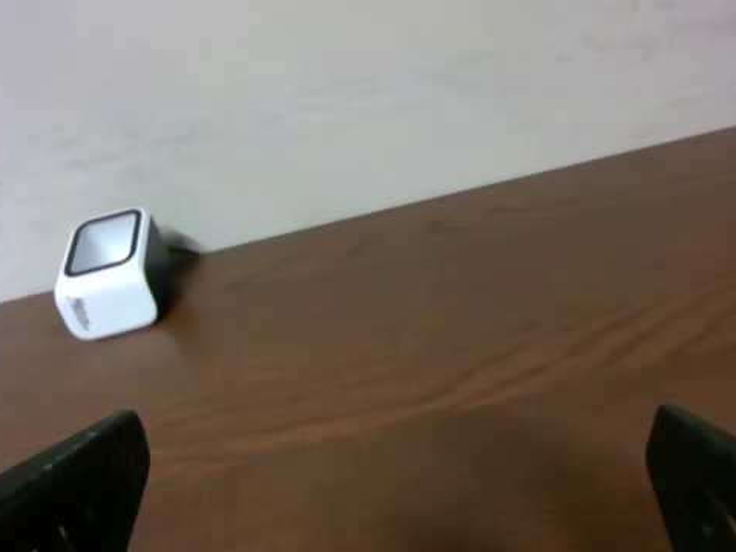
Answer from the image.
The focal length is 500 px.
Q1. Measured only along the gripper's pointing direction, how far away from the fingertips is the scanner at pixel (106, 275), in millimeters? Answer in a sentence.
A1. Looking down the gripper's axis, the fingertips are behind the scanner at pixel (106, 275) by 340 mm.

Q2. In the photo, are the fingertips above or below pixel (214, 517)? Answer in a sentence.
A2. In the photo, the fingertips are above pixel (214, 517).

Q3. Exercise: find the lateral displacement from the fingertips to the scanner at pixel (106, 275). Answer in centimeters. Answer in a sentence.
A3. The horizontal offset in the image from the tool tip to the scanner at pixel (106, 275) is 26.5 cm left.

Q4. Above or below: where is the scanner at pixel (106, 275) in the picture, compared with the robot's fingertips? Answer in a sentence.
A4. The scanner at pixel (106, 275) appears above the robot's fingertips in the picture.

